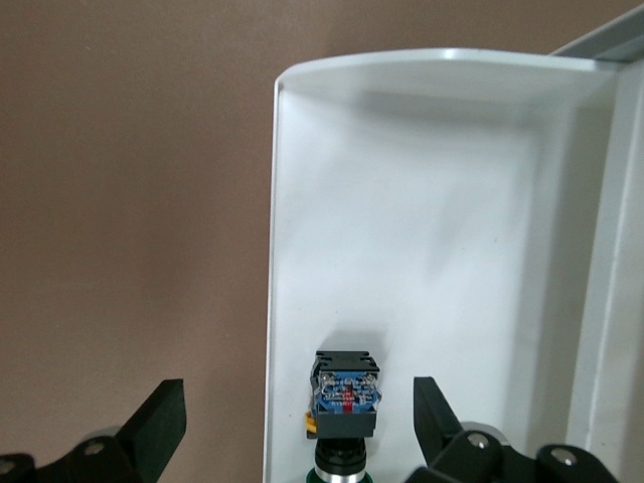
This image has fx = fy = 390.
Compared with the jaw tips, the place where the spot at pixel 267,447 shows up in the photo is lower.
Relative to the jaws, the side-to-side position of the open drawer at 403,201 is 5.8 centimeters right.
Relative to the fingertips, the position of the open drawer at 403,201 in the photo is higher.
